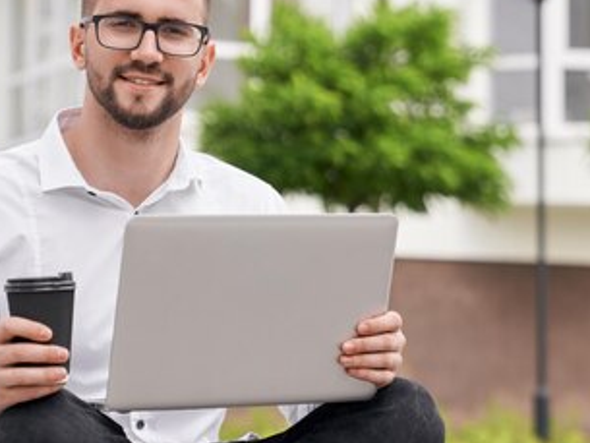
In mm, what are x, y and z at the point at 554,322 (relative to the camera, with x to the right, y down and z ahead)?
(2878, 1117, 23310)

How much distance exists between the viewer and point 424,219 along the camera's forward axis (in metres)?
22.5

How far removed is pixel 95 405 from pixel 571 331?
770 inches

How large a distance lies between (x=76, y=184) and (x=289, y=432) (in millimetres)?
654

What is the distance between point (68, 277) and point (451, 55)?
14189mm

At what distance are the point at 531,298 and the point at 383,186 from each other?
6188 millimetres

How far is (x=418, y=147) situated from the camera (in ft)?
57.1

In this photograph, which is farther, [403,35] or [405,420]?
[403,35]

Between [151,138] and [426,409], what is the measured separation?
781 millimetres

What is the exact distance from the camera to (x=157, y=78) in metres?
4.22

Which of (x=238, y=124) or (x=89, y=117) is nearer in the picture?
(x=89, y=117)

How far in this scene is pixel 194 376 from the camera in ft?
12.6

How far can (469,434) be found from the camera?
17.7m

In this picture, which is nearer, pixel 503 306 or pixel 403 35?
pixel 403 35

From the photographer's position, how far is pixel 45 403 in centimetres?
384

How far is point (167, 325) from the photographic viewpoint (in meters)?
3.80

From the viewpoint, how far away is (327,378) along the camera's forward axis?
3.95 m

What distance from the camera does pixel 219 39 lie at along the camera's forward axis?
22.4m

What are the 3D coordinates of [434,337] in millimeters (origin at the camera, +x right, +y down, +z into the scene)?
(1499, 1250, 22652)

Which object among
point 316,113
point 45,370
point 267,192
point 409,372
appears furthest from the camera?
point 409,372

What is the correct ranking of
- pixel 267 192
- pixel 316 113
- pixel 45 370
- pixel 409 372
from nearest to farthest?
pixel 45 370
pixel 267 192
pixel 316 113
pixel 409 372

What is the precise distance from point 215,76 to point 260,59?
506 centimetres

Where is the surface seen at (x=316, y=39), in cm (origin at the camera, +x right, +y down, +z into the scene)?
(18, -150, 1744)
